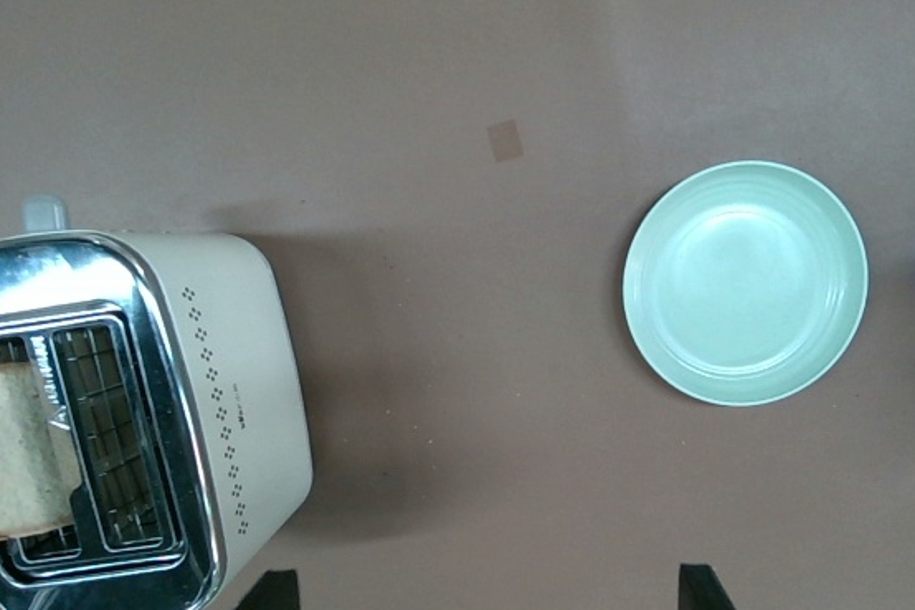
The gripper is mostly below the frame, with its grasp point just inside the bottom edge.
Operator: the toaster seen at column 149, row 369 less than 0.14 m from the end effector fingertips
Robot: No.
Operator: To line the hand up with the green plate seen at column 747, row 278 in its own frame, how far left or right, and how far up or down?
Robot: Shift 189 mm to the right and 80 mm up.
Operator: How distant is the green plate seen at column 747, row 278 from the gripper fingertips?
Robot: Distance is 432 mm.
